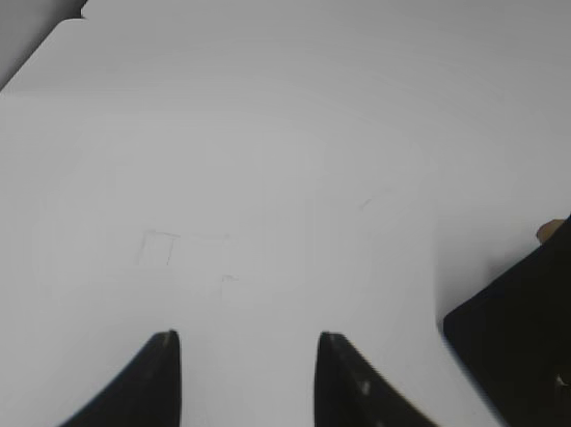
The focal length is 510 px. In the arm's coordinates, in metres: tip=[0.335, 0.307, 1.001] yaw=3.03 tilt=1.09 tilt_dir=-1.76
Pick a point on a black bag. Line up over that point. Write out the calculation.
Black bag: at (520, 332)
Where the gripper would land: below the image
Error right in the image ≈ 0.199 m
Error up in the image ≈ 0.117 m
Image right, in the arm's axes = (cos(yaw), sin(yaw)) = (cos(3.03), sin(3.03)) = (-0.994, 0.111)
Image up, in the arm's axes = (-sin(yaw), cos(yaw)) = (-0.111, -0.994)
Move = error right · image right + error up · image up = 0.199 · (-0.994, 0.111) + 0.117 · (-0.111, -0.994) = (-0.211, -0.094) m
Goal = tip + move = (0.335, 0.307) + (-0.211, -0.094) = (0.124, 0.213) m
Length of the move = √((-0.211)² + (-0.094)²) = 0.231 m
Lined up already (within 0.02 m)? 0.231 ≥ 0.02, so no
